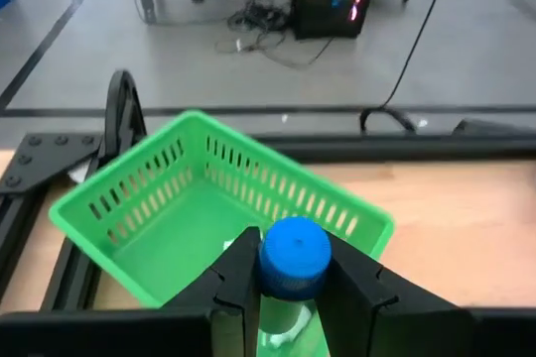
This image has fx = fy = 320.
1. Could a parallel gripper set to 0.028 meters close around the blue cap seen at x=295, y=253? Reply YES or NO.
YES
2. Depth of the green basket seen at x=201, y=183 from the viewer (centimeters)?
24.9 centimeters or so.
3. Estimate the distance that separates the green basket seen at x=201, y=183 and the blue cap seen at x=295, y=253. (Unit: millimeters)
179 millimeters or so.
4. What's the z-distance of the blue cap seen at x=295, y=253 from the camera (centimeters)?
Around 7.8 centimeters.
